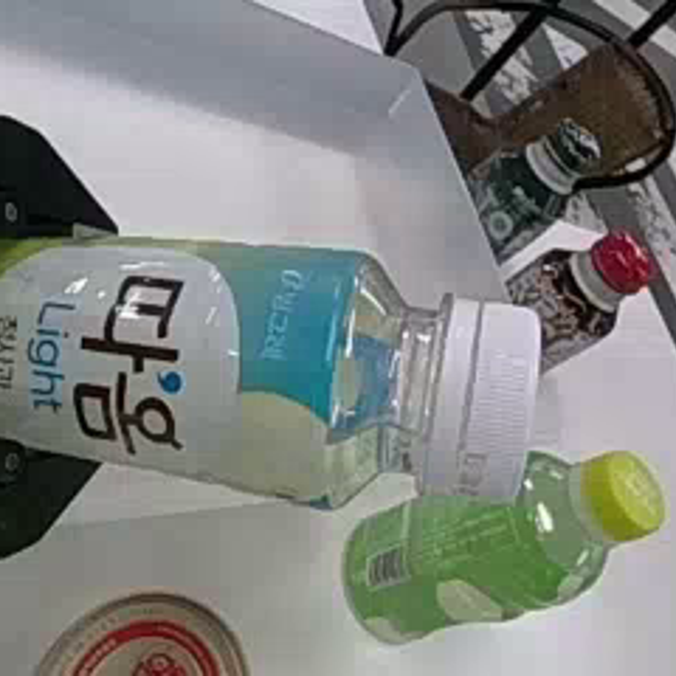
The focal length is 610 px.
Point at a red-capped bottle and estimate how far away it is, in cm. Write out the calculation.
Location: (576, 285)
Edges: (561, 250), (607, 334)
Span in pixels = √((607 − 561)² + (334 − 250)²) = 96 px
Real span ≈ 5.8 cm
Depth = focal length × real span / span in pixels = 610 × 5.8 / 96 = 36.9 cm
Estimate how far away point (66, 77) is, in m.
0.350
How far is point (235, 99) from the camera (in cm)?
40.6
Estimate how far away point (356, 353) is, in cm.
10.7
